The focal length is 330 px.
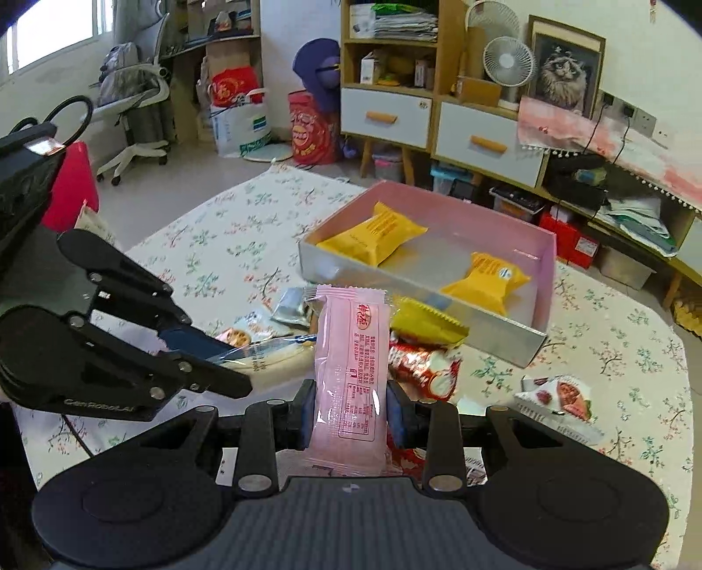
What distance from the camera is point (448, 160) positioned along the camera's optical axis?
0.990 m

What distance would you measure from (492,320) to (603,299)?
0.754 feet

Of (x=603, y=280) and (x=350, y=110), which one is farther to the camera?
(x=350, y=110)

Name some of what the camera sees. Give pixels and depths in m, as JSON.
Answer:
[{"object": "pink wafer pack", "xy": [351, 373], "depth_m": 0.132}, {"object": "red-and-white wrapper", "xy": [423, 366], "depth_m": 0.229}]

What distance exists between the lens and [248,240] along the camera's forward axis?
16.00 inches

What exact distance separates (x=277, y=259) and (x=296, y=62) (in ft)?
3.686

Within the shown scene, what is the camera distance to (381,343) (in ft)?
0.456

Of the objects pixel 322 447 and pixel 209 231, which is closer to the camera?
pixel 322 447

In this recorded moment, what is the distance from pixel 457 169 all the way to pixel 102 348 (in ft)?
3.801

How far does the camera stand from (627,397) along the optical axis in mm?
234

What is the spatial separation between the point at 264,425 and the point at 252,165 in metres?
1.643

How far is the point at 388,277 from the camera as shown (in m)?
0.284

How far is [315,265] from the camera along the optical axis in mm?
325

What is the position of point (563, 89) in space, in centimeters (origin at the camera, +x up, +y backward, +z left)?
(77.1, -76.0, -73.4)

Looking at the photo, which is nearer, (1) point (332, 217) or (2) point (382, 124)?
(1) point (332, 217)

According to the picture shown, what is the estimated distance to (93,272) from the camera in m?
0.138

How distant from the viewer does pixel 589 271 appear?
0.883 m

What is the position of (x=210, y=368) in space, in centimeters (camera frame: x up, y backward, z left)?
(-2.9, -15.2, 7.2)
